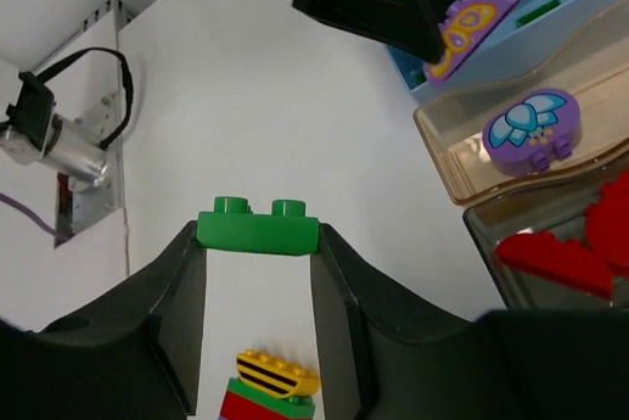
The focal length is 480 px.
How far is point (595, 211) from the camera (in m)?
0.279
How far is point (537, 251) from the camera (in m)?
0.288
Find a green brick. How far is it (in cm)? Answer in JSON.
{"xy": [303, 409], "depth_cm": 34.7}
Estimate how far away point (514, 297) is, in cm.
28.1
